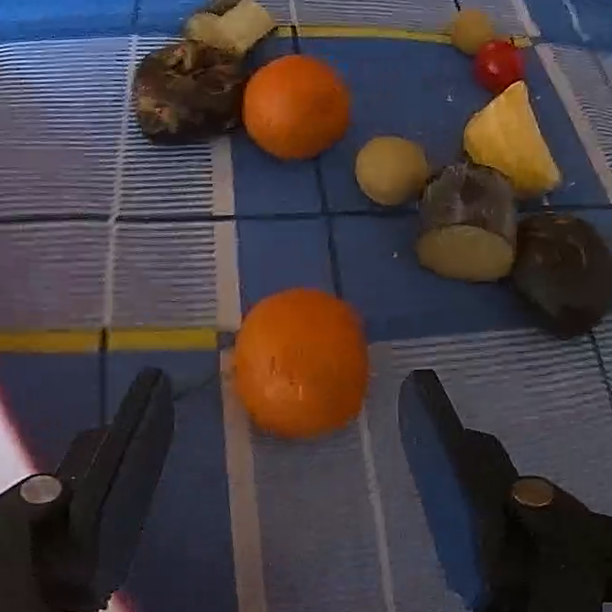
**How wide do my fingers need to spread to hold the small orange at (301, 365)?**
3.6 cm

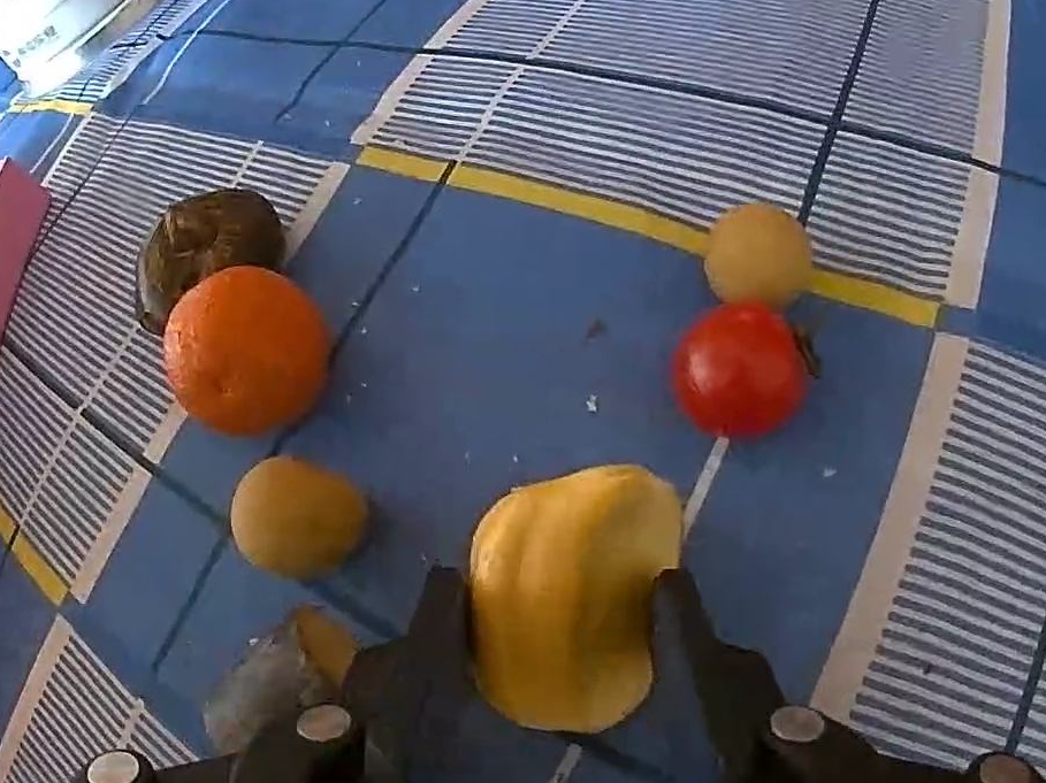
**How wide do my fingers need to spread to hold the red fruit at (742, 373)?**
2.6 cm

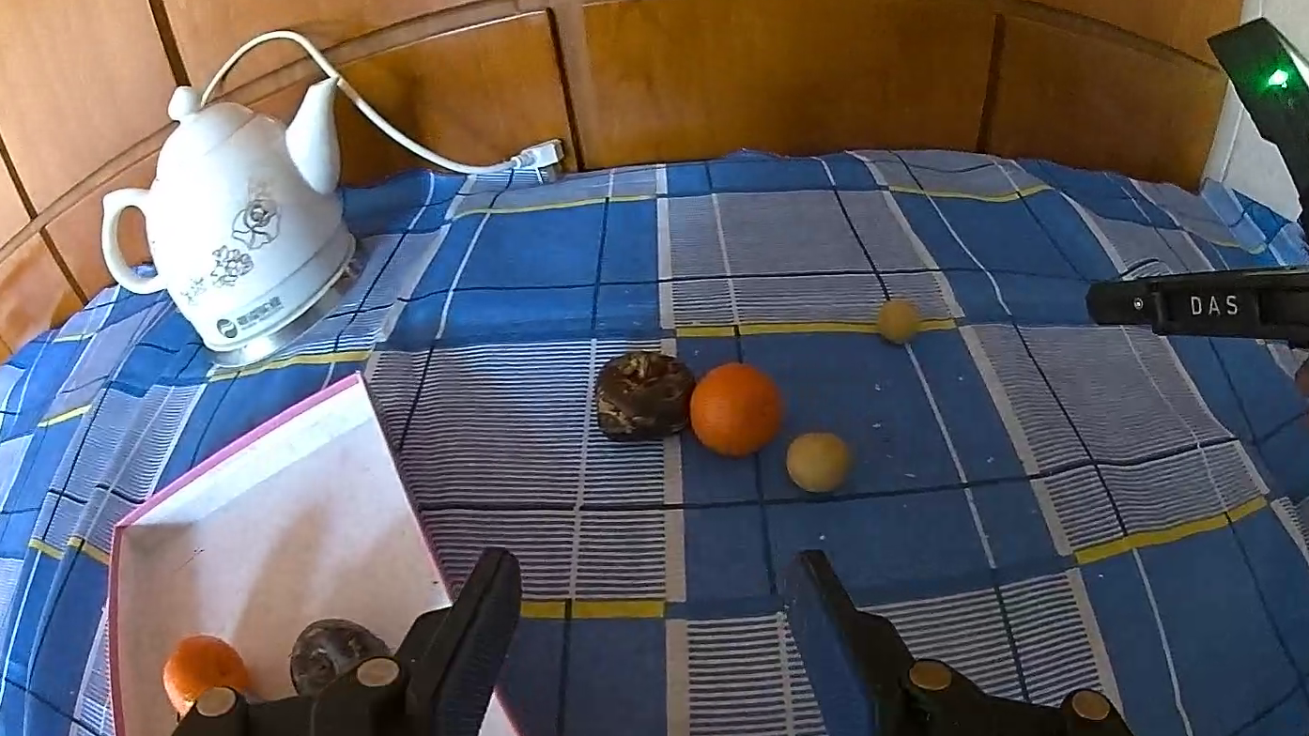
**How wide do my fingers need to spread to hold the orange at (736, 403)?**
4.0 cm

